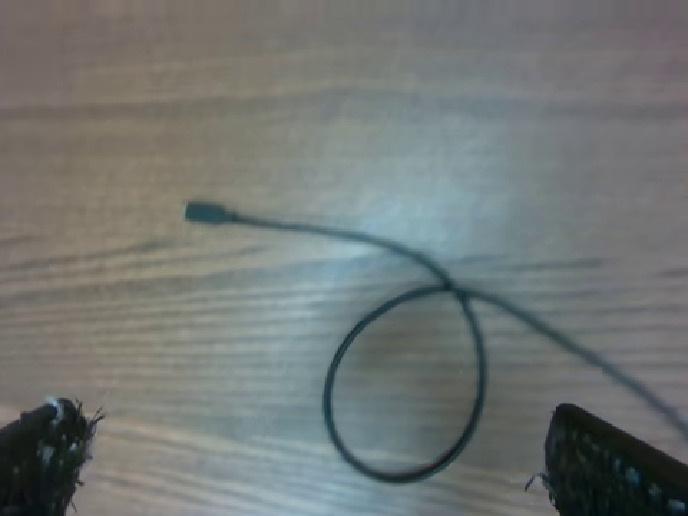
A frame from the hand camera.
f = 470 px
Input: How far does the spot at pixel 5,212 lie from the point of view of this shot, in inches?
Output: That's 12.5 inches.
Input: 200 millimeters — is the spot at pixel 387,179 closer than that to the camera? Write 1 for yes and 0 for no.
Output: 0
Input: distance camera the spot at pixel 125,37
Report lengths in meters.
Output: Estimated at 0.309 meters.
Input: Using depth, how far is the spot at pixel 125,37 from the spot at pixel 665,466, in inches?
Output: About 14.2 inches.
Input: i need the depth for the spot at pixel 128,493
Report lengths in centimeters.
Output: The camera is 29.7 centimeters from the spot at pixel 128,493.
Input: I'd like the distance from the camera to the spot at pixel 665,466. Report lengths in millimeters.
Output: 69 millimeters from the camera.
